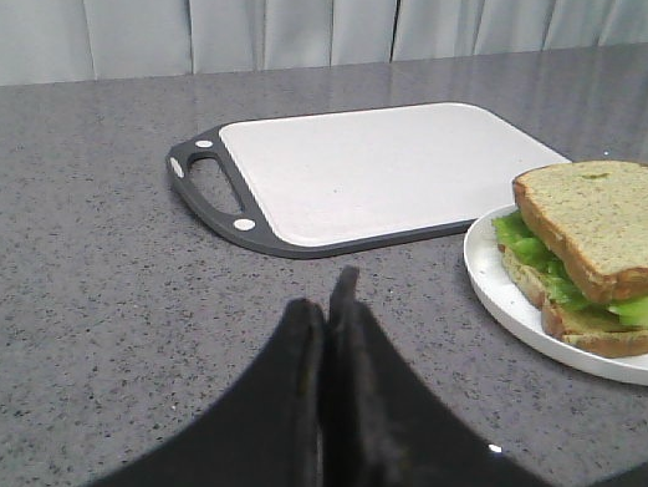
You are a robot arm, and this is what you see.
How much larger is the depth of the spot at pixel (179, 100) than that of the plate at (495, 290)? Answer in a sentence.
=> The depth gap between the plate at (495, 290) and the farther spot at pixel (179, 100) is 0.281 m.
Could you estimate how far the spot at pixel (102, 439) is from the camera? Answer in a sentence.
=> The distance from the camera to the spot at pixel (102, 439) is 0.296 m.
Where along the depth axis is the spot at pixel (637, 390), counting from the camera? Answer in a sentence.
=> The depth of the spot at pixel (637, 390) is 0.336 m.
